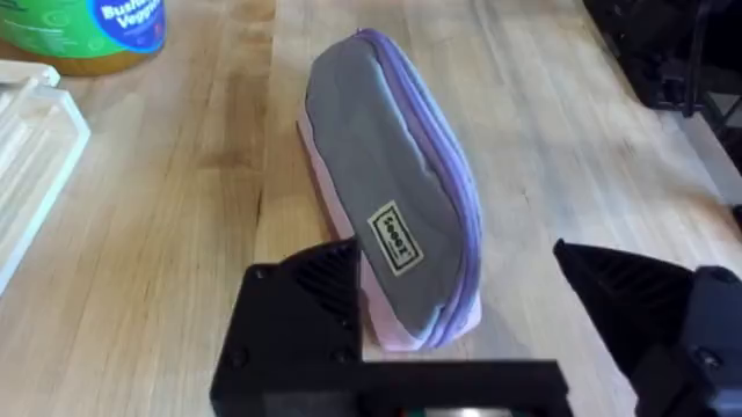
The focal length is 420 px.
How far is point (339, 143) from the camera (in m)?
0.262
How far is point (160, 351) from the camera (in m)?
0.246
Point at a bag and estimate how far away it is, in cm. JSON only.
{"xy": [392, 173], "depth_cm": 22.8}
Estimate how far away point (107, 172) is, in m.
0.302
